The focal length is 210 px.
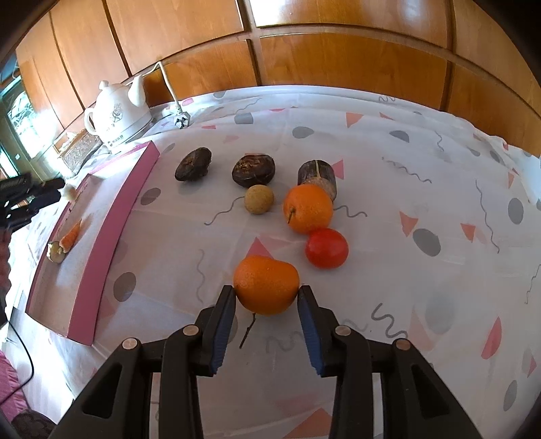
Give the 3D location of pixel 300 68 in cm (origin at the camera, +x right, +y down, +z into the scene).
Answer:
(6.6, -32.3, 30.0)

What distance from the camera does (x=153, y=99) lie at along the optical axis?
0.42 metres

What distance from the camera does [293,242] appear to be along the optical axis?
6.48 inches

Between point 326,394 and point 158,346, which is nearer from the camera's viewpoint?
point 158,346

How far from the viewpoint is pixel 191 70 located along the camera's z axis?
34.5cm

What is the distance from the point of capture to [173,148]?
11.42 inches

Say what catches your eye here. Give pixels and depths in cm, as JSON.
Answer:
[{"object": "large orange", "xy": [266, 284], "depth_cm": 11.0}, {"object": "small tan fruit", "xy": [259, 199], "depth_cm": 17.7}, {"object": "red tomato", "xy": [326, 248], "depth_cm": 13.7}]

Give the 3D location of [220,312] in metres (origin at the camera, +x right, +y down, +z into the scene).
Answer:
(-0.021, 0.035, 0.089)

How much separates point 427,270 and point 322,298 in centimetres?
9.2

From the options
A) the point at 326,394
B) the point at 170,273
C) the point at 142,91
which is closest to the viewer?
the point at 326,394

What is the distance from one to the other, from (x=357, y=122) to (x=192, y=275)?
0.27 m

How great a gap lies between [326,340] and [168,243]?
163 mm

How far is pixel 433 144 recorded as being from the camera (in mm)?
198

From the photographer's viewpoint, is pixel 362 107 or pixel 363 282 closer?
pixel 363 282

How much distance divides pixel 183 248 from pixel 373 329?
0.17 meters

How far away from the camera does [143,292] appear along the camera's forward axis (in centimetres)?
15.4

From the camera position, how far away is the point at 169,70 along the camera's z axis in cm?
34.8

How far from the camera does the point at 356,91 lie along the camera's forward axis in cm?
29.1
